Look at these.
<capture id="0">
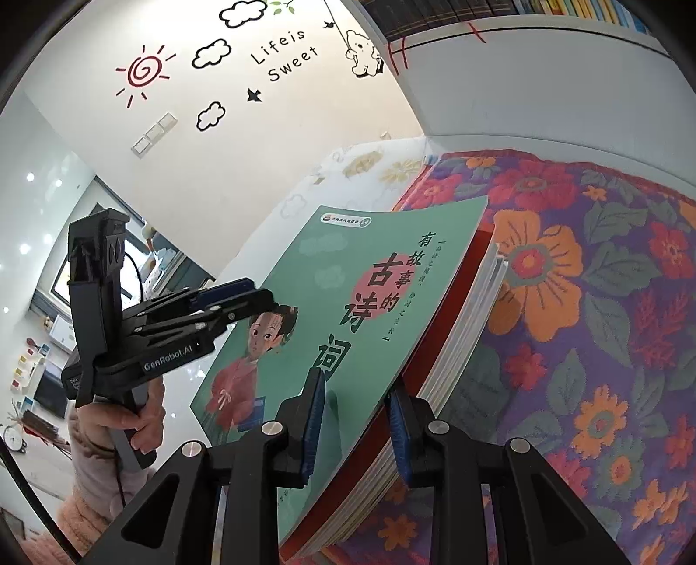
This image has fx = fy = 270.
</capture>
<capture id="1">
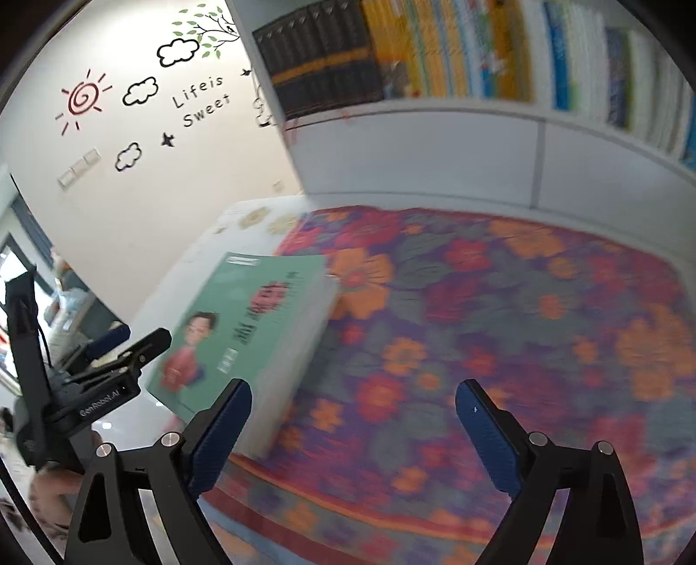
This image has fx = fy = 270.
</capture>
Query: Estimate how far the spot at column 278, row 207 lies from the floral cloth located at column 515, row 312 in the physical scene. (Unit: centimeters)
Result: 54.8
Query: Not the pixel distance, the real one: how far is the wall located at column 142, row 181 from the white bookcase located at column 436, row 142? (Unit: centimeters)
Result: 146.8
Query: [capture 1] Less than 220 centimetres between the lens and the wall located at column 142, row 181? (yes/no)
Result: yes
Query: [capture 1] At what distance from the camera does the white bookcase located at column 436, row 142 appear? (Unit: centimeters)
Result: 40.2
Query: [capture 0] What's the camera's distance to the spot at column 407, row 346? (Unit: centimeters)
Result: 11.7
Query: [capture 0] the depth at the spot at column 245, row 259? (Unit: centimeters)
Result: 49.6
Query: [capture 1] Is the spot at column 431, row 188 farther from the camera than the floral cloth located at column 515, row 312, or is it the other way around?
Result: spot at column 431, row 188
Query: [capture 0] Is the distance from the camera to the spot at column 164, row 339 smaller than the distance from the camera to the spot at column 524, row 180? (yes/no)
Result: yes
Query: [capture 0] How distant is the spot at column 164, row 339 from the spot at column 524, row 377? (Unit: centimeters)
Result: 22.6
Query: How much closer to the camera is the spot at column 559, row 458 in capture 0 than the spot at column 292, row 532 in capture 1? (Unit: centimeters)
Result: 6.7
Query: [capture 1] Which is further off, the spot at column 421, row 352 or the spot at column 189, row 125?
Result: spot at column 189, row 125
